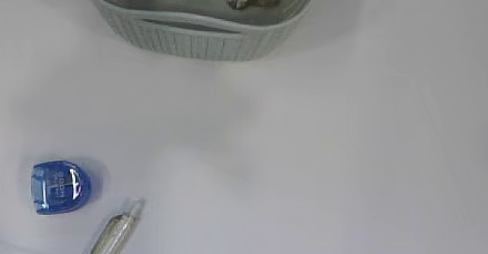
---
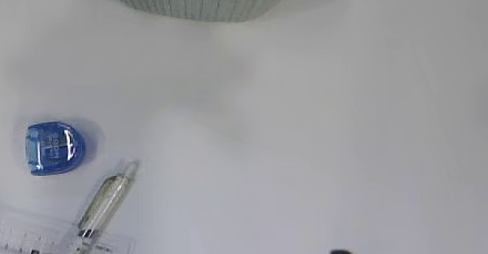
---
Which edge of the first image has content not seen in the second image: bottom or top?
top
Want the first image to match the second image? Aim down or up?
down
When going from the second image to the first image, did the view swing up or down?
up
